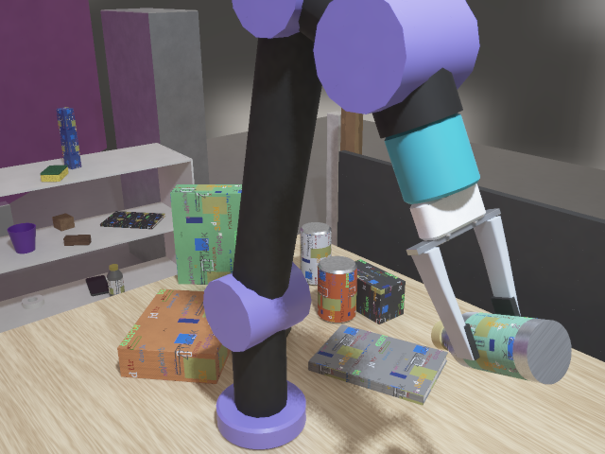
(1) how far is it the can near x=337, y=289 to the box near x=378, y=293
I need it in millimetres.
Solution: 77
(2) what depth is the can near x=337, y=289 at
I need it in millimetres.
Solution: 1131
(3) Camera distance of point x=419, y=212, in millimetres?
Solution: 544
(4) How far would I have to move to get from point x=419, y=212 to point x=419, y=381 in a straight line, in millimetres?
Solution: 498
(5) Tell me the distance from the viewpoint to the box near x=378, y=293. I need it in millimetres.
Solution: 1137
